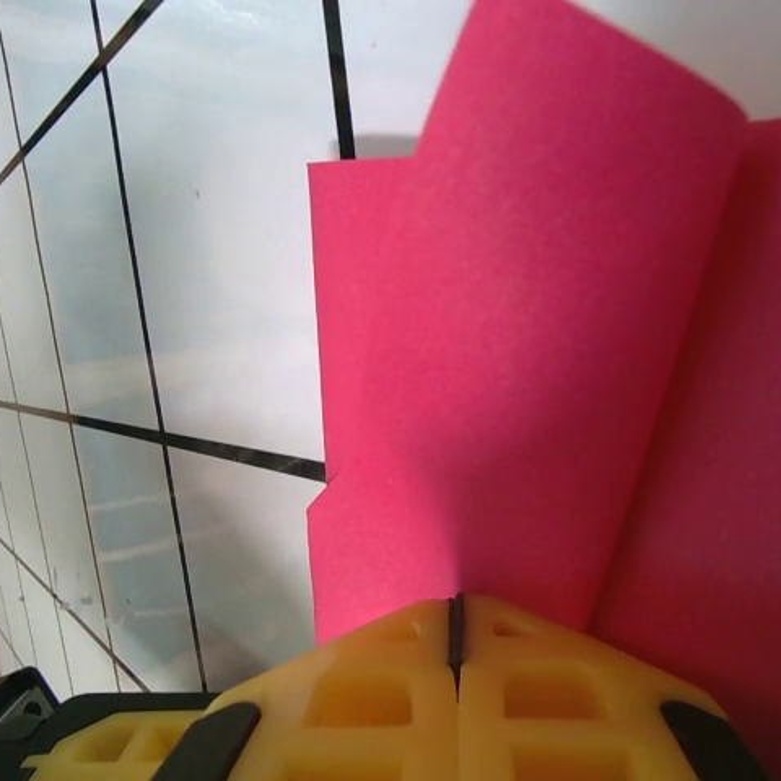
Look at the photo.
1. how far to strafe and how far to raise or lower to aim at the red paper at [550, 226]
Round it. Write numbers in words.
One centimetre to the right; six centimetres up
